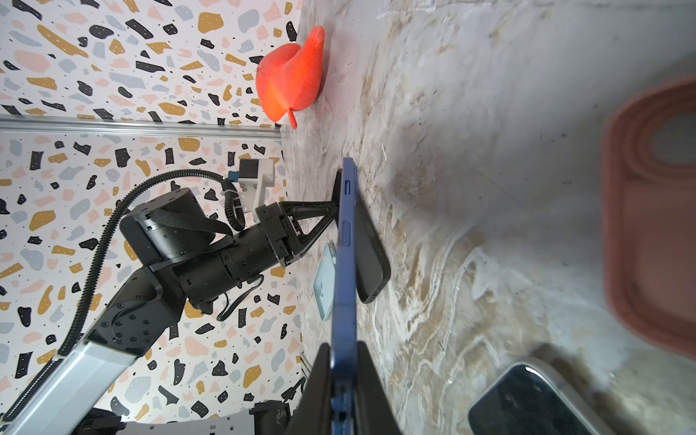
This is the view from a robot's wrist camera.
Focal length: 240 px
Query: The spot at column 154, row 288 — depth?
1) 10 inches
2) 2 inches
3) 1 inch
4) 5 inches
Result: 1
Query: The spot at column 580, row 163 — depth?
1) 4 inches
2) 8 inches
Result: 1
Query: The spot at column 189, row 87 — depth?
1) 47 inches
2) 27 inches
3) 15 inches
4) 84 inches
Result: 2
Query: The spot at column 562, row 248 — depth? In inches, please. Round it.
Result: 4 inches
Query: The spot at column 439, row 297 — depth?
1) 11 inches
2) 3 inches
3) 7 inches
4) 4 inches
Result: 3
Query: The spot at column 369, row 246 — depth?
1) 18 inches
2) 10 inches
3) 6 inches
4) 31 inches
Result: 2
